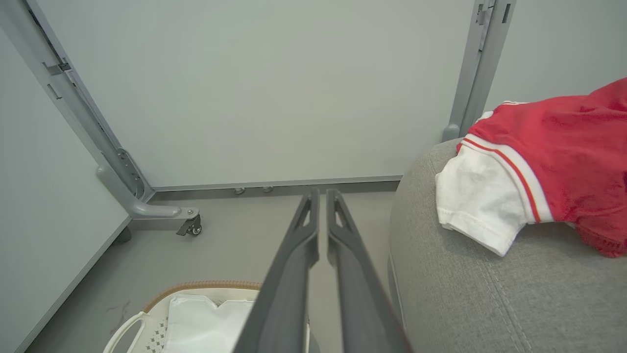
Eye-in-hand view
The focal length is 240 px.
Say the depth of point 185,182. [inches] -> 31.1
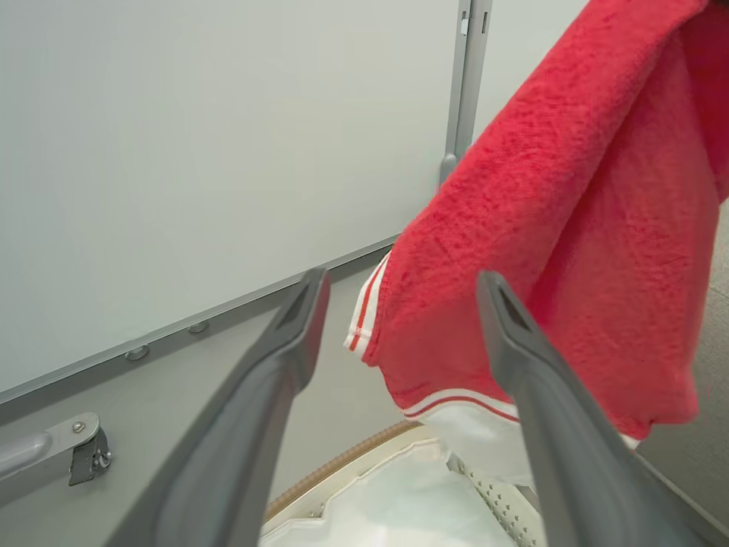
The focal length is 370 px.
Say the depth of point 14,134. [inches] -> 15.6
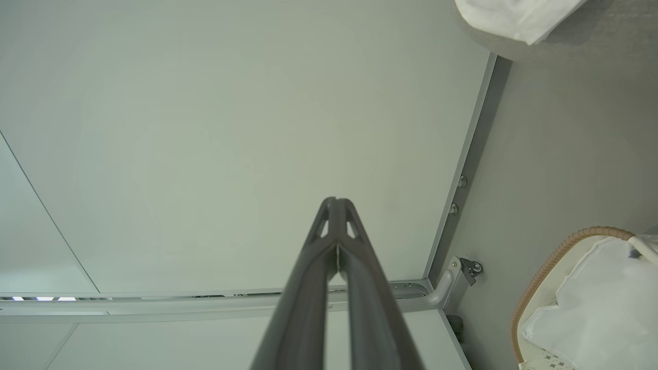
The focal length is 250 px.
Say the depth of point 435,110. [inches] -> 24.2
